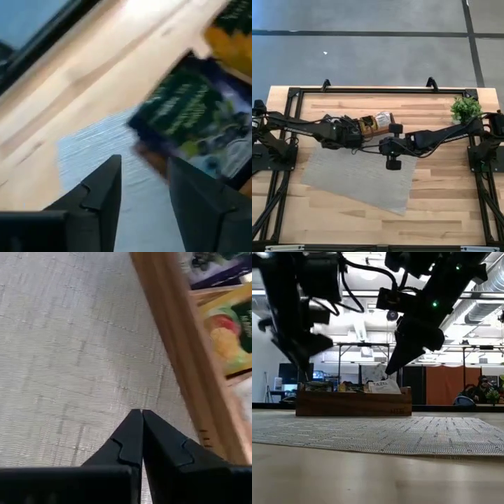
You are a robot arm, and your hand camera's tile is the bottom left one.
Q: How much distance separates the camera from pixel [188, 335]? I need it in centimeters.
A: I'd say 20.8 centimeters.
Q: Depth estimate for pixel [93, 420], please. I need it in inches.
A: The camera is 7.3 inches from pixel [93, 420].
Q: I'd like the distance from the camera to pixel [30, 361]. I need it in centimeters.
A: Its depth is about 17.7 centimeters.
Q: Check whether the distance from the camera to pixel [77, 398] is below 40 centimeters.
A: yes
